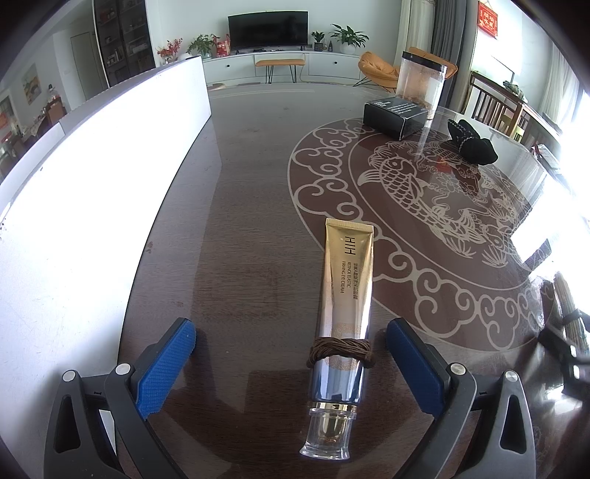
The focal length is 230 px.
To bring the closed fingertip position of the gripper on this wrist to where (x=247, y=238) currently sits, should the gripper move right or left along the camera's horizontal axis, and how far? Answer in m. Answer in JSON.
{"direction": "left", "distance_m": 0.027}

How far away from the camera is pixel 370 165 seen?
0.647 ft

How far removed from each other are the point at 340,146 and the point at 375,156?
3.8 centimetres

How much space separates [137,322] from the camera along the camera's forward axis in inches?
4.57

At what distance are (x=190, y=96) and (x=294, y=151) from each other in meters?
0.147

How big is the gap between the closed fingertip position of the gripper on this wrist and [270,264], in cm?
3.3

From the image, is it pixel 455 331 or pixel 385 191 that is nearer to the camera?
pixel 455 331

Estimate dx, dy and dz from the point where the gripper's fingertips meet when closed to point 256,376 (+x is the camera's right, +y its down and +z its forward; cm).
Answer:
(-1.6, 2.6, -2.8)

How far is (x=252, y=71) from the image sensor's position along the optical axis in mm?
1899

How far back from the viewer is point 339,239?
137mm

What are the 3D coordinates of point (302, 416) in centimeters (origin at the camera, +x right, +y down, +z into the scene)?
(0.6, 7.7, 9.1)

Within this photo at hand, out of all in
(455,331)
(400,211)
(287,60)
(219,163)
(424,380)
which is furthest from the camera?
(287,60)

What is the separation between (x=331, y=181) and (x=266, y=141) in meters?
0.095

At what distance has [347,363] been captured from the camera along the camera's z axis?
0.082 meters

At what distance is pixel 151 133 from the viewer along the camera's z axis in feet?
0.460

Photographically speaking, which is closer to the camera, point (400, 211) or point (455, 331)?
point (455, 331)

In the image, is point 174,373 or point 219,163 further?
point 219,163

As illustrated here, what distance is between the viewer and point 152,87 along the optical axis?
123 millimetres

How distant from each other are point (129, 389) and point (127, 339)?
0.074 meters

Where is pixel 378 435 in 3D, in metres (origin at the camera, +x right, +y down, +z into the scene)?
(0.045, 0.090, 0.082)

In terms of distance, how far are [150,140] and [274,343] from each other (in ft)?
0.578

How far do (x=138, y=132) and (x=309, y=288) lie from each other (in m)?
0.165

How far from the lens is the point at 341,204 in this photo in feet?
0.546

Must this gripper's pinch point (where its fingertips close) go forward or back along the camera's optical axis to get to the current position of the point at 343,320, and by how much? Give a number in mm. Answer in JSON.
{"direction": "back", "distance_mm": 26}

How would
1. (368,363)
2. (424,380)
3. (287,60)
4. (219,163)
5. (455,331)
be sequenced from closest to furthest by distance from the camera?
(424,380) < (368,363) < (455,331) < (219,163) < (287,60)

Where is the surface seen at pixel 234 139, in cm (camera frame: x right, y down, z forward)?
(-6.3, -13.4, 23.1)

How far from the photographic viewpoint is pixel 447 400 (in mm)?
49
